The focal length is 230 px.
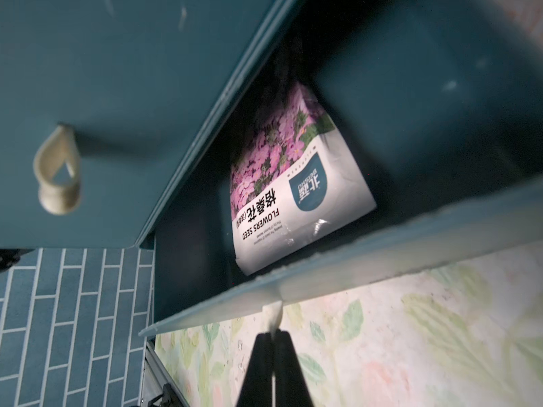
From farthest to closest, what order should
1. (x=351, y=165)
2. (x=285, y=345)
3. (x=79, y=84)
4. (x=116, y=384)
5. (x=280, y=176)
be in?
(x=116, y=384) → (x=280, y=176) → (x=351, y=165) → (x=285, y=345) → (x=79, y=84)

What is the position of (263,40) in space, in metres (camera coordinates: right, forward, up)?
(-0.002, 0.061, 0.040)

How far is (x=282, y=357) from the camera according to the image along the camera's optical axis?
75 mm

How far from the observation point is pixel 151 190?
107mm

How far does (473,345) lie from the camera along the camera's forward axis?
0.441 ft

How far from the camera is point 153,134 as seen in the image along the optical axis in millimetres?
80

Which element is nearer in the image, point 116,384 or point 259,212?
point 259,212

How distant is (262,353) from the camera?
7.7 cm

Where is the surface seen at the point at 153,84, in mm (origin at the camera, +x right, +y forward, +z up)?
(-34, 66, 32)

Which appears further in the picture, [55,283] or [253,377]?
[55,283]

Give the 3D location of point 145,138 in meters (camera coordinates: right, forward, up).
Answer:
(-0.045, 0.080, 0.021)

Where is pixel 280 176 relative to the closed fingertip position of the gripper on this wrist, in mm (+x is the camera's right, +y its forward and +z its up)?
(7, 49, 69)

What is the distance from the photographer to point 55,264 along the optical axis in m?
0.55

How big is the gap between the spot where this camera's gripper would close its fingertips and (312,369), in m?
0.16

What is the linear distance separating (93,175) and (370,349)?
0.683 ft

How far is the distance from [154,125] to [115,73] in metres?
0.02

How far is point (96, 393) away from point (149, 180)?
2.498ft

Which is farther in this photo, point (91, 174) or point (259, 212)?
point (259, 212)

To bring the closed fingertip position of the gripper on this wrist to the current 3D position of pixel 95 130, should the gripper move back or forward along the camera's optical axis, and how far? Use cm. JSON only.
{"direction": "back", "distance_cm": 2.1}

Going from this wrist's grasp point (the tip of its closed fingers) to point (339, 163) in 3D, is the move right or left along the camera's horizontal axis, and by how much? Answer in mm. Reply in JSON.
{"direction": "right", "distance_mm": 36}

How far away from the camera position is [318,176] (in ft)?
0.40

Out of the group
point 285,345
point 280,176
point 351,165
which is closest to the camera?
point 285,345

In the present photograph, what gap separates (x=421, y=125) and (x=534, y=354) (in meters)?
0.12

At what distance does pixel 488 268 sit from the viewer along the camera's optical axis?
5.30 inches

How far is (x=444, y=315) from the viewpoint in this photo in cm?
14.7

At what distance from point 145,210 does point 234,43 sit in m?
0.09

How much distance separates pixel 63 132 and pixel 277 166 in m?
0.10
